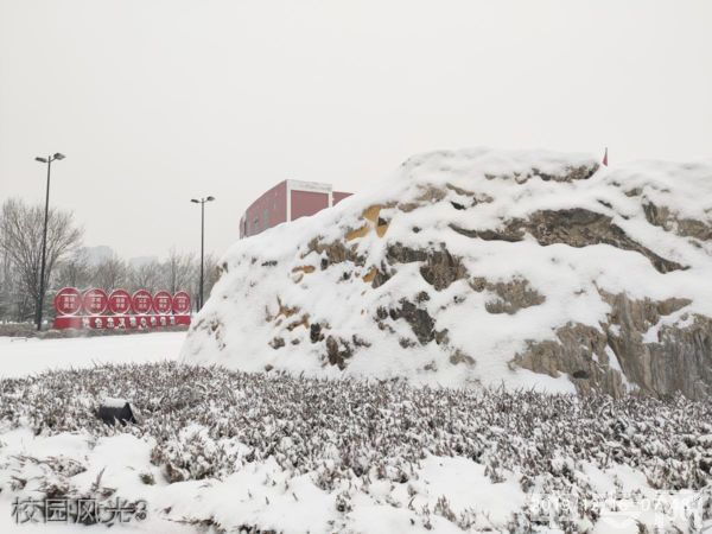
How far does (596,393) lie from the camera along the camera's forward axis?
5535 millimetres

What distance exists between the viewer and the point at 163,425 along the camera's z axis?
13.8ft

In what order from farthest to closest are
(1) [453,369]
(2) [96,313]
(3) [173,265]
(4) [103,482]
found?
(3) [173,265], (2) [96,313], (1) [453,369], (4) [103,482]

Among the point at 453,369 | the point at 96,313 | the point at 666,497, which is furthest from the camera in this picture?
the point at 96,313

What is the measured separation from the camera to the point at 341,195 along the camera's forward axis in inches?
1406

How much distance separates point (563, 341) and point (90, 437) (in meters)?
5.37

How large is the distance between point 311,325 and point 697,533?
5776mm

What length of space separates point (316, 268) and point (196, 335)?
10.2 ft

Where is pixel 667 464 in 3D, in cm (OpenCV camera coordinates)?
(218, 138, 322)

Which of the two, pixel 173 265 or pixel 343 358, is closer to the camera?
pixel 343 358

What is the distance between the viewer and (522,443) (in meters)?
3.62

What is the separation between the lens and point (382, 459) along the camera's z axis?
333 cm

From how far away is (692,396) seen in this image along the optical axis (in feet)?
18.3

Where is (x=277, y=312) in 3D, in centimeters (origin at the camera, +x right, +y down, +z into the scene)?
(-146, 85, 854)

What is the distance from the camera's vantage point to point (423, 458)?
342 centimetres

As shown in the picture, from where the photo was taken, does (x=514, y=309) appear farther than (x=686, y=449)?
Yes

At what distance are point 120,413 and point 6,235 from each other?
4269 centimetres

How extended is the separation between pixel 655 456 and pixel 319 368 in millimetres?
4601

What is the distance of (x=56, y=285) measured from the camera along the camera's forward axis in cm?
4794

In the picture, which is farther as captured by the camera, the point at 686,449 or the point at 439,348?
the point at 439,348

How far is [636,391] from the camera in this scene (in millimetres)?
5707

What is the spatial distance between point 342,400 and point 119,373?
4.20 metres

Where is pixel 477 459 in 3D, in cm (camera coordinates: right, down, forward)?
(92, 146, 348)
